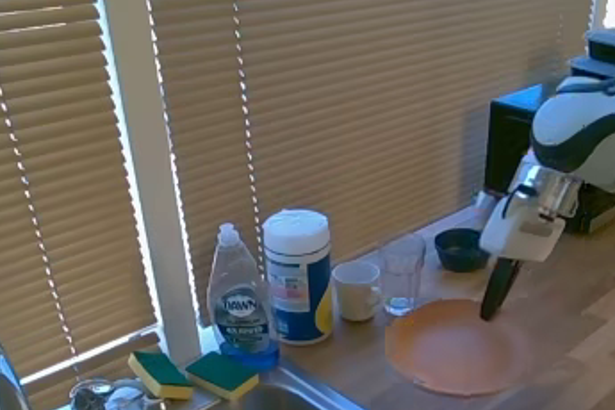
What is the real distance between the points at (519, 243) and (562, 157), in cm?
16.3
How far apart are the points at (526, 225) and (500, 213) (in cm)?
5.6
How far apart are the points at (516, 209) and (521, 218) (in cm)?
1.5
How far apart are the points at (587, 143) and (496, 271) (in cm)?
25.6
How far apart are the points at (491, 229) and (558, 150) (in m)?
0.147
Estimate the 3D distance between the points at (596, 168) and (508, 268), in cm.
20.3
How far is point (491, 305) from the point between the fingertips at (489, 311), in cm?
1.4
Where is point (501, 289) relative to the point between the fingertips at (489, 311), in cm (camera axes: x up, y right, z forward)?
3.1, 1.3, -2.6
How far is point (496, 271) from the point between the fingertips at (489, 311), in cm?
6.3
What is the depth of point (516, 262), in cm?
102.1
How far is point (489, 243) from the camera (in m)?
0.947
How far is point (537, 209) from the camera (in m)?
0.973
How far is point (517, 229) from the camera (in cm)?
94.7
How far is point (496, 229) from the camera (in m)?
0.941
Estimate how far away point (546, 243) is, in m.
1.064
